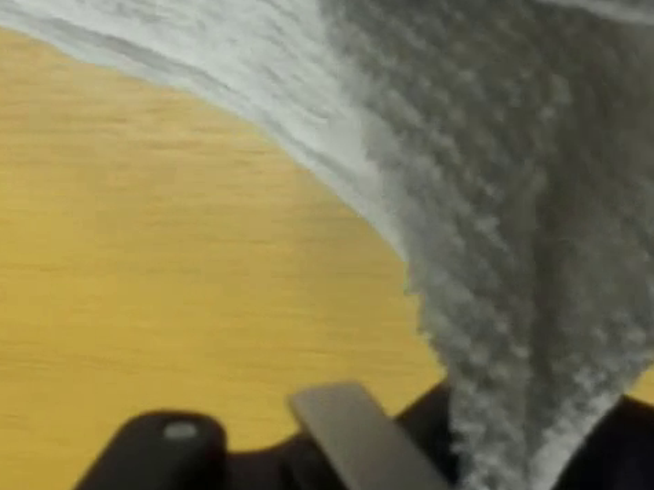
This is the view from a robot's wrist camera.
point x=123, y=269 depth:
0.317m
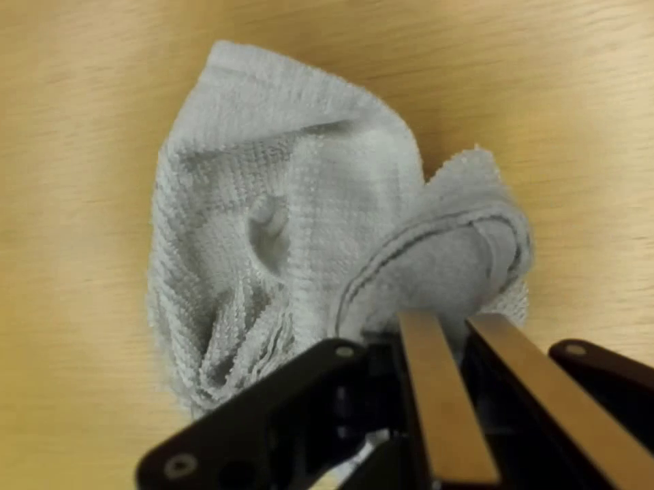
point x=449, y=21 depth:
0.221m
